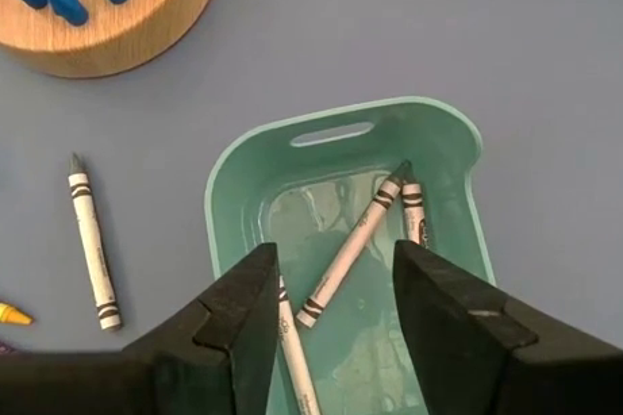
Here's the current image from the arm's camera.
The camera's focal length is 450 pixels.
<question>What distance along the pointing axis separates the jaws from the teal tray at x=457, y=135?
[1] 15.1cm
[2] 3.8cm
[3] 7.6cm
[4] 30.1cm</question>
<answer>3</answer>
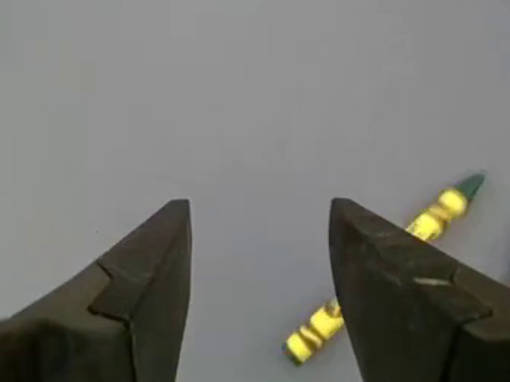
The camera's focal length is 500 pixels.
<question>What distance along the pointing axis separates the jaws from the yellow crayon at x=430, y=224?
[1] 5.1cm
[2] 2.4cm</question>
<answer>1</answer>
